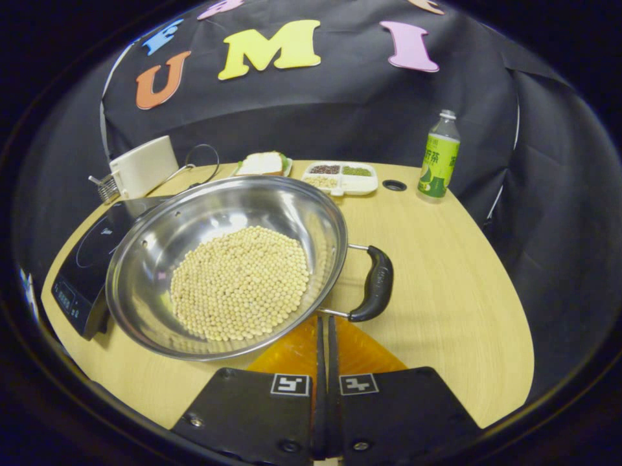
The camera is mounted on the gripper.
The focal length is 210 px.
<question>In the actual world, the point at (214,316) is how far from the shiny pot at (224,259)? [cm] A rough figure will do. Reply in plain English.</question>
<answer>Taking depth into account, the point at (214,316) and the shiny pot at (224,259) are 9 centimetres apart.</answer>
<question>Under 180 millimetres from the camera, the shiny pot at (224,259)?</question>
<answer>no</answer>
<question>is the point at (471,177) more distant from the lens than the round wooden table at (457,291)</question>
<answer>yes</answer>
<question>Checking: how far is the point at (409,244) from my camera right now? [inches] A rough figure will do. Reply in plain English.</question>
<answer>From the lens, the point at (409,244) is about 11 inches away.</answer>
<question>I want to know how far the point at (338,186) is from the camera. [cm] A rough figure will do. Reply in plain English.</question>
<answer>The point at (338,186) lies at roughly 40 centimetres from the camera.</answer>
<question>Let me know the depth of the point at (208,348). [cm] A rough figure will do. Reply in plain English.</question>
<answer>The depth of the point at (208,348) is 14 centimetres.</answer>
